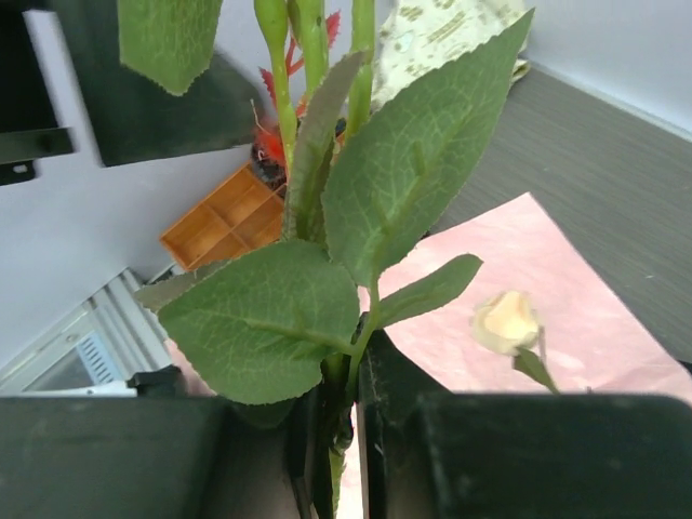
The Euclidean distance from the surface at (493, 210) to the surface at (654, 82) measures twenty-nine centimetres.
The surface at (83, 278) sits seventy-two centimetres from the camera.
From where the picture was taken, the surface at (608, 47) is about sixty-seven centimetres away.
